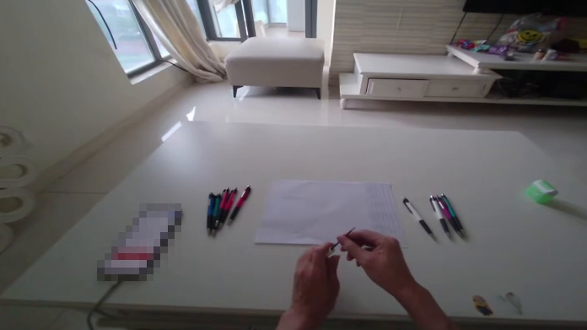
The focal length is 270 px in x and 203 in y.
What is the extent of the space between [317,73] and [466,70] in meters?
0.998

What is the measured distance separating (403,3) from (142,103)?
195.7cm

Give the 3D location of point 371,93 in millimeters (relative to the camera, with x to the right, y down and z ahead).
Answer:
(521, -634, 1670)

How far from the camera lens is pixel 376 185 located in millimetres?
675

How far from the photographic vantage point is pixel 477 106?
1.730 meters

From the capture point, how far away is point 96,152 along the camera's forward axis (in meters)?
1.677

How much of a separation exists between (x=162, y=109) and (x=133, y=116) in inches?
11.13

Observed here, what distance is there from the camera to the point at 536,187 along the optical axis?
0.591 meters

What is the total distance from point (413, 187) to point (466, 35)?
193.2cm

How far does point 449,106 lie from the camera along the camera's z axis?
1.682 m

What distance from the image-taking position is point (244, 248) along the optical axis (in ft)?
1.895

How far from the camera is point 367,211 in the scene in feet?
1.996

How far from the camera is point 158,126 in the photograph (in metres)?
2.073

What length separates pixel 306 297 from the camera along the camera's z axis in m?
0.438

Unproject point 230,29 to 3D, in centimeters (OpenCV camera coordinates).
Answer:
(-69.5, -197.9, 276.9)

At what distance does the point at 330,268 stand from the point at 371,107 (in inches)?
64.04

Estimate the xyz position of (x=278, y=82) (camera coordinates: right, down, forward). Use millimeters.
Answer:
(-106, -759, 1777)
